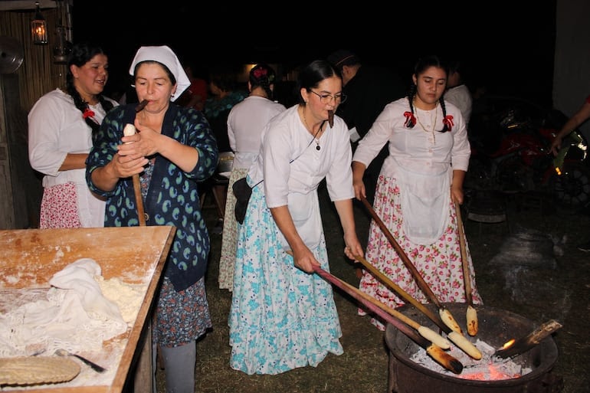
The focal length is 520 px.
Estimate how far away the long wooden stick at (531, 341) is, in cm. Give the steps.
Endpoints: (498, 358), (560, 322)
Real size ≈ 35.7 cm
Apparent size = √((560 - 498)² + (358 - 322)²) = 72 px
Depth = focal length · real size / apparent size = 520 · 35.7 / 72 = 257.8 cm
